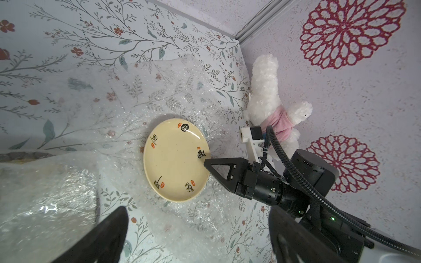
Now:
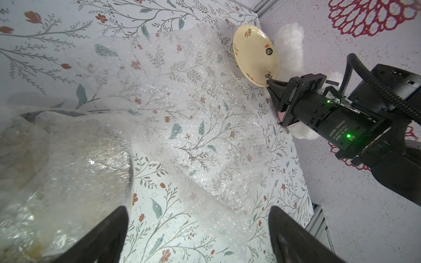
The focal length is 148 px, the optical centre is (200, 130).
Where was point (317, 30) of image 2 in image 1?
[291, 59]
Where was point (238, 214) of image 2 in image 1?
[215, 242]
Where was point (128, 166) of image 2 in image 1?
[94, 205]
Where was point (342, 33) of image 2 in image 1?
[312, 64]
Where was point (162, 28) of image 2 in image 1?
[142, 58]
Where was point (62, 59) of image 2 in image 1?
[30, 94]
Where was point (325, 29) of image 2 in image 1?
[298, 59]
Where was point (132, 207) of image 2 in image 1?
hidden
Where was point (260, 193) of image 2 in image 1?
[238, 218]
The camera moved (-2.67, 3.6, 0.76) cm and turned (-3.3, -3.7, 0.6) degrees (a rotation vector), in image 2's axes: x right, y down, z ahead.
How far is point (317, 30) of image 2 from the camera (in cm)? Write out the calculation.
In image 1: (291, 59)
Lens distortion: small, but non-square pixels can throw off triangulation
Depth by eye ≈ 48.0 cm
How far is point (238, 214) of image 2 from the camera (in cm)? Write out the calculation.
In image 1: (215, 242)
Lens distortion: small, but non-square pixels can throw off triangulation
Depth by eye ≈ 30.8 cm
